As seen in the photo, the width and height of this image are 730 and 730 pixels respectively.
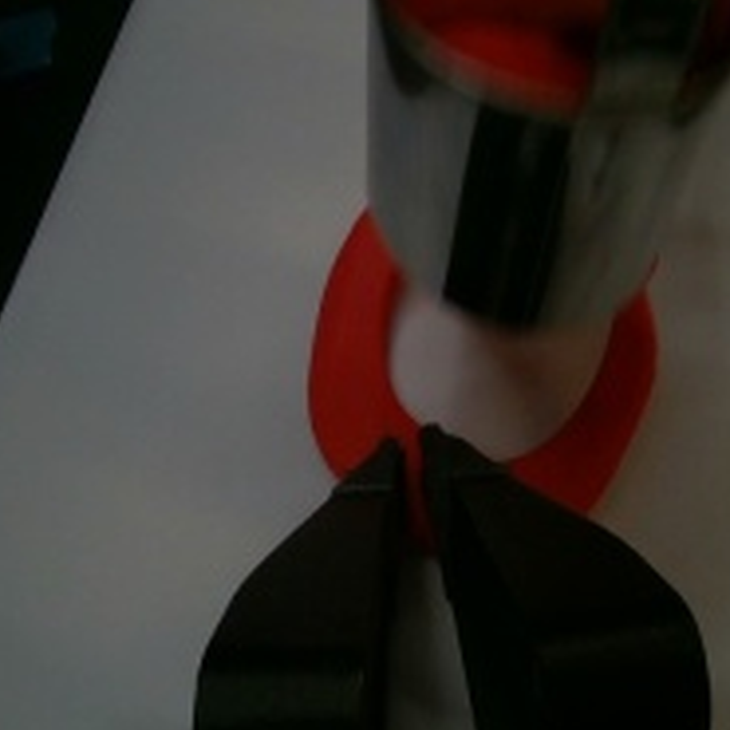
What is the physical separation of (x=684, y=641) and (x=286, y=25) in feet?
0.592

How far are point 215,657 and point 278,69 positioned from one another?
0.153 metres

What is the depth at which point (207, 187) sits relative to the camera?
0.178 meters

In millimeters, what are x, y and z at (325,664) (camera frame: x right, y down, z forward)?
(-5, 26, 72)

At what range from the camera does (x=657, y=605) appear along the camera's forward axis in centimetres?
7.3

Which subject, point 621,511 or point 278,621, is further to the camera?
point 621,511

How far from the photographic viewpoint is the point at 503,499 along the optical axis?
4.30 inches

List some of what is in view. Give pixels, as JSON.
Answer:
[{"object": "red dough ring", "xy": [605, 404]}]

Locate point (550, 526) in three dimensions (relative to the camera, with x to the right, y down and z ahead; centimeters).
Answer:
(3.0, 2.0, 9.8)

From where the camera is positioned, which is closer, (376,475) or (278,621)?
(278,621)

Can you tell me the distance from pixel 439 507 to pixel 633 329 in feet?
0.199

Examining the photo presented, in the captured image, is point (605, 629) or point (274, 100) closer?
point (605, 629)

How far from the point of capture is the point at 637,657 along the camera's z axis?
0.069m

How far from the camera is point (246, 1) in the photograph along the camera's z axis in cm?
20.6

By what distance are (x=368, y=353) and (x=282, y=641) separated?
75mm

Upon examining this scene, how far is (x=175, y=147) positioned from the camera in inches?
7.23

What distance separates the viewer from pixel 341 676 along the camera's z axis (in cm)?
7.1

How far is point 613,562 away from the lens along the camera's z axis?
8.3 cm
